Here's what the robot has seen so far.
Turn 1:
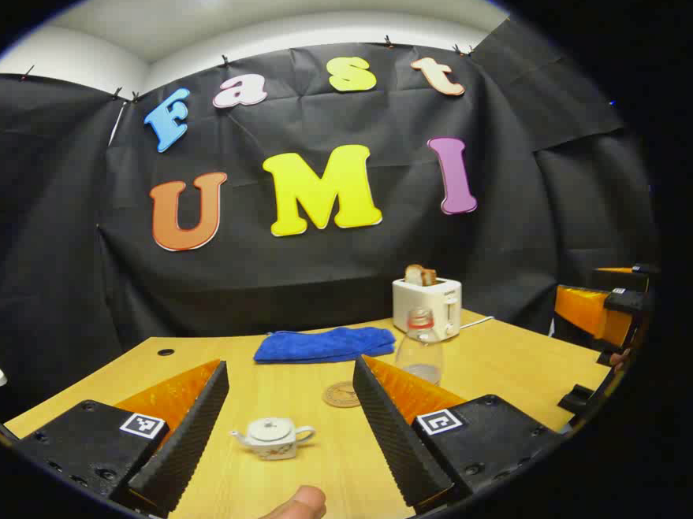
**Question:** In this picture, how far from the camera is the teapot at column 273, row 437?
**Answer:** Around 19.4 centimeters

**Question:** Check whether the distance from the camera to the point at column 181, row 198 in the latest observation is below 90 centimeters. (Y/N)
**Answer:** Y

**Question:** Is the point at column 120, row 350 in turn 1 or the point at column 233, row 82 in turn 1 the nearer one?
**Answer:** The point at column 120, row 350 in turn 1

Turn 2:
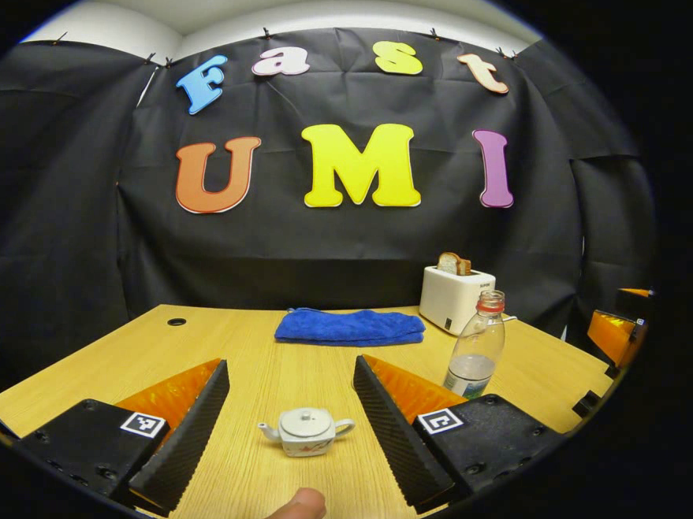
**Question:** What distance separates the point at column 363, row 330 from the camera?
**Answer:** Around 51.8 centimeters

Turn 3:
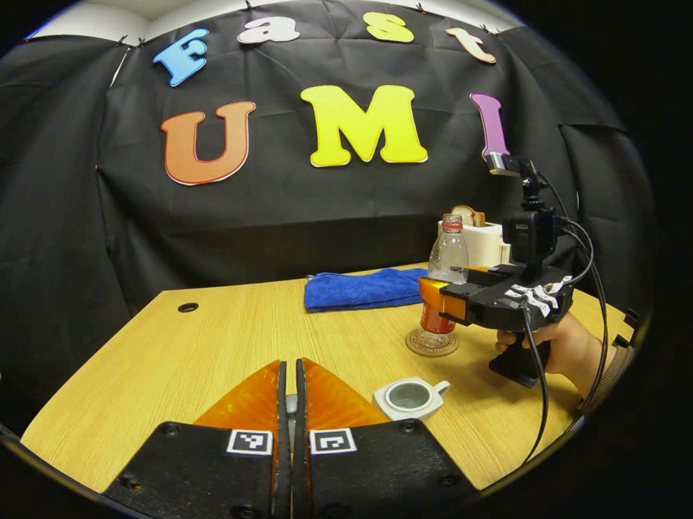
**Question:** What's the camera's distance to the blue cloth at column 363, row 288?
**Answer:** Around 52.2 centimeters

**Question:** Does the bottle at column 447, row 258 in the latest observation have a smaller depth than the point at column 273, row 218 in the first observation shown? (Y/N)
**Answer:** Y

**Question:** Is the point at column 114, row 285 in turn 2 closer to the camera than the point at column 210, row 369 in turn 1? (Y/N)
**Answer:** N

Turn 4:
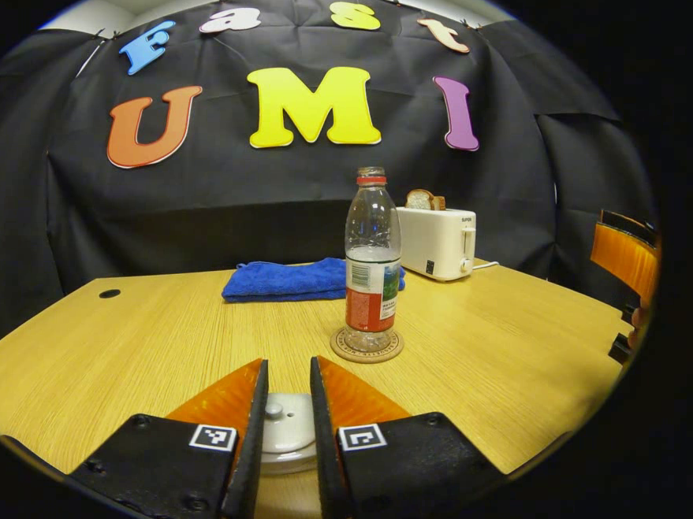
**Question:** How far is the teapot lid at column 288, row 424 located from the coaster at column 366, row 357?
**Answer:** Around 17.2 centimeters

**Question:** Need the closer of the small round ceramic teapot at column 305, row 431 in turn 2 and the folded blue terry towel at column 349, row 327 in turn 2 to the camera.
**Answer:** The small round ceramic teapot

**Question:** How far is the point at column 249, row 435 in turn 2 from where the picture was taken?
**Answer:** Around 21.6 centimeters

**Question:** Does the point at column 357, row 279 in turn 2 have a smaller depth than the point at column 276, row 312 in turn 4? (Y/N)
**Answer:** N

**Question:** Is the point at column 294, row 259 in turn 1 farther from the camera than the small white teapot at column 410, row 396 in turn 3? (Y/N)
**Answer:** Y

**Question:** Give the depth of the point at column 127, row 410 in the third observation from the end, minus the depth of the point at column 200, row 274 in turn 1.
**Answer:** -60.0 centimeters

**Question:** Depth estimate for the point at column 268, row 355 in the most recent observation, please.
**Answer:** Around 24.6 centimeters

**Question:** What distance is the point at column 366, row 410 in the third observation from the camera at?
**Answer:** Around 9.0 centimeters

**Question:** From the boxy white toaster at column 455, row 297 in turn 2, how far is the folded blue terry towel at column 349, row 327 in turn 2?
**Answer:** Around 24.8 centimeters

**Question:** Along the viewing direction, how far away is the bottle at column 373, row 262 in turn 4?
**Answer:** Around 23.0 centimeters

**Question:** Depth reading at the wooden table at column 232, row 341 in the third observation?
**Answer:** Around 36.3 centimeters

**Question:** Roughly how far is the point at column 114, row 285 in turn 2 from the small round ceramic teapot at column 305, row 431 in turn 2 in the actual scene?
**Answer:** Around 82.1 centimeters

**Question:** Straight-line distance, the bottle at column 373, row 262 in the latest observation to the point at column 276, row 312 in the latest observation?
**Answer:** Around 19.7 centimeters

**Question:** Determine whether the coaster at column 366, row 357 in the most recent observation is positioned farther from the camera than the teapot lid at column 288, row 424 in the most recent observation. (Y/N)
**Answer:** Y

